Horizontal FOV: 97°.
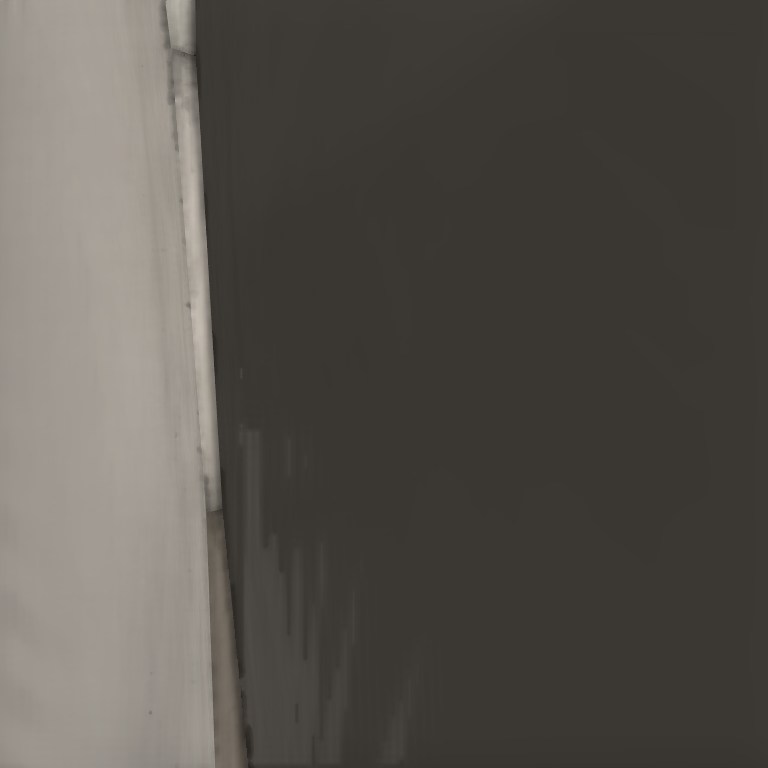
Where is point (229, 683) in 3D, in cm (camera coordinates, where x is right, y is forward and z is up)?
(-63.1, 137.8, -122.3)

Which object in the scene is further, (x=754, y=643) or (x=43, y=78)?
(x=43, y=78)

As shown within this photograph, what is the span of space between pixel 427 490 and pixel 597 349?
57 millimetres

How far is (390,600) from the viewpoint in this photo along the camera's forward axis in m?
0.114

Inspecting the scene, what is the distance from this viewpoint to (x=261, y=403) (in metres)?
0.357

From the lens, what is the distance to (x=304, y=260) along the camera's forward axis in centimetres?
18.1

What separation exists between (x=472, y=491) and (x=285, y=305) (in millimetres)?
192

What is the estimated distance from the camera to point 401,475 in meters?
0.102

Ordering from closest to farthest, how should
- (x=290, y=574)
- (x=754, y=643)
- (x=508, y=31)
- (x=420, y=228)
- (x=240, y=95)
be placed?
1. (x=754, y=643)
2. (x=508, y=31)
3. (x=420, y=228)
4. (x=290, y=574)
5. (x=240, y=95)

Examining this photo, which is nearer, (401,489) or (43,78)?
(401,489)

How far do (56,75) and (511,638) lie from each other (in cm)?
26.2

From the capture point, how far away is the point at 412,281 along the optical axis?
3.58 inches

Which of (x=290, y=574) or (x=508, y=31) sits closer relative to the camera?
(x=508, y=31)

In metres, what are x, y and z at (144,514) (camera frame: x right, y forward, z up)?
(-0.191, 0.269, -0.104)

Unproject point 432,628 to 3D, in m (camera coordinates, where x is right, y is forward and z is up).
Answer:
(0.013, 0.092, -0.067)

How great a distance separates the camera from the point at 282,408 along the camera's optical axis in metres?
0.259

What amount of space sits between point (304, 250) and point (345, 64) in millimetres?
79

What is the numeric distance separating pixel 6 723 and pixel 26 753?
0.018 metres

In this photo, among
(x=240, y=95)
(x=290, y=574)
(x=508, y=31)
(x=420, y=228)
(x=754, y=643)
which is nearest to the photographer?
(x=754, y=643)

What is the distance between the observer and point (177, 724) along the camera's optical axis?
0.368 meters

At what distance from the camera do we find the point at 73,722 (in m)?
0.121

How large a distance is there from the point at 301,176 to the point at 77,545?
0.195 meters

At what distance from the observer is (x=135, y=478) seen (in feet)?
0.806
